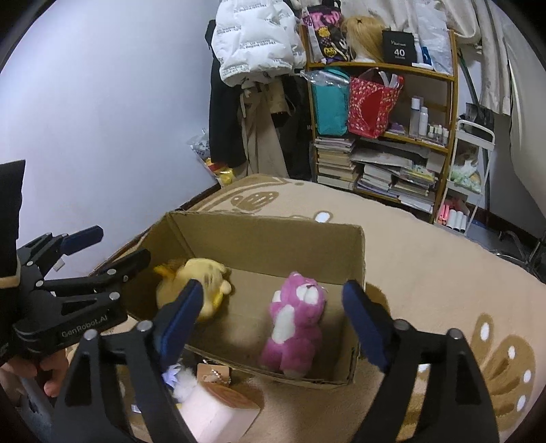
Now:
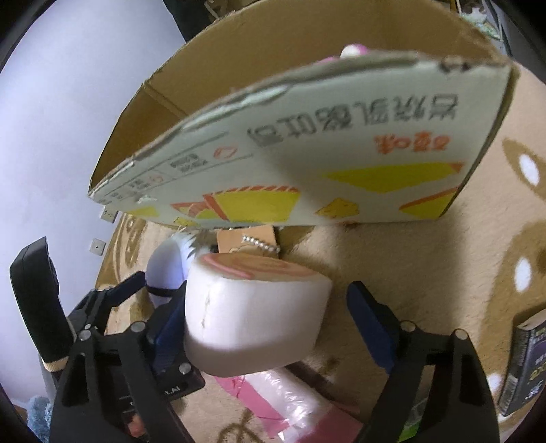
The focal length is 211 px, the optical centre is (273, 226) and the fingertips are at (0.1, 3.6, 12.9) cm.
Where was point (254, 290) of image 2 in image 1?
[233, 413]
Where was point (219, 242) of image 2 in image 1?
[198, 370]
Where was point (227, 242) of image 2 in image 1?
[202, 371]
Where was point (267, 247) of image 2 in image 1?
[225, 379]
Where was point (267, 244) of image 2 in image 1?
[226, 378]
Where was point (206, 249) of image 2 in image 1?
[190, 370]
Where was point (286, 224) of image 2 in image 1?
[237, 368]
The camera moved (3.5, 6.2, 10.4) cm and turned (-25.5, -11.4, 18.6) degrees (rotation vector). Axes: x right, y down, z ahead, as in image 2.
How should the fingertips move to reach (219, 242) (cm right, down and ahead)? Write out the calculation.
In image 1: (198, 370)
Lens distortion: too large to triangulate
Estimated depth: about 12.6 cm
Right of the camera = (x - centre x) * depth / focal length = (219 - 273) * 12.6 / 211 = -3.2 cm
Down from the camera = (y - centre y) * depth / focal length = (242 - 226) * 12.6 / 211 = 1.0 cm
From the fingertips = (right, down, depth) - fingertips = (-3.2, 1.0, 12.6) - (0.1, 3.6, 12.9) = (-3.3, -2.6, -0.3) cm
Would the fingertips close on that exact spot? no
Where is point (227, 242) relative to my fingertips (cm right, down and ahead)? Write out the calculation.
In image 1: (202, 371)
Lens distortion: too large to triangulate
Estimated depth: about 12.8 cm
Right of the camera = (x - centre x) * depth / focal length = (227 - 273) * 12.8 / 211 = -2.8 cm
Down from the camera = (y - centre y) * depth / focal length = (242 - 226) * 12.8 / 211 = 1.0 cm
From the fingertips = (right, down, depth) - fingertips = (-2.8, 1.0, 12.8) - (0.1, 3.6, 12.9) = (-2.9, -2.6, -0.1) cm
Would the fingertips close on that exact spot? no
